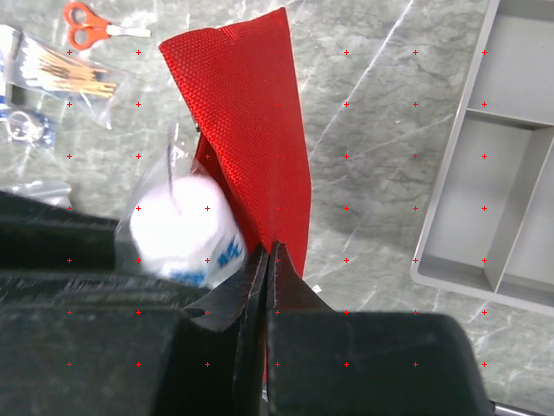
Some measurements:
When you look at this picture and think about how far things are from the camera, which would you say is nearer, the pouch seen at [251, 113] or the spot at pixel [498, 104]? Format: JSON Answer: {"estimate": "pouch seen at [251, 113]"}
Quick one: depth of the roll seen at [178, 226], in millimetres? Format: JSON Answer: {"estimate_mm": 105}
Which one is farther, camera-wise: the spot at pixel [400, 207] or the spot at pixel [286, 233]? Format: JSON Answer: {"estimate": "spot at pixel [400, 207]"}
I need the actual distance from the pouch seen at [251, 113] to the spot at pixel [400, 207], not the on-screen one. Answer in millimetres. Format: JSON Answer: {"estimate_mm": 233}
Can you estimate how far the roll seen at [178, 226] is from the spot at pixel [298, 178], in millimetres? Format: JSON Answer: {"estimate_mm": 82}
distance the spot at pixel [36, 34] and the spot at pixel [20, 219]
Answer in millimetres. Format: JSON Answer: {"estimate_mm": 361}
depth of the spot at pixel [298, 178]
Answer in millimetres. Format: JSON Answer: {"estimate_mm": 173}
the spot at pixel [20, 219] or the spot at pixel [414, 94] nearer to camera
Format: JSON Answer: {"estimate": "spot at pixel [20, 219]"}
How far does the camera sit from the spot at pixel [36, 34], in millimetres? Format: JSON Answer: {"estimate_mm": 356}
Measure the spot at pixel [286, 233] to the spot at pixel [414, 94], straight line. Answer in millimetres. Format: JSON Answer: {"estimate_mm": 211}
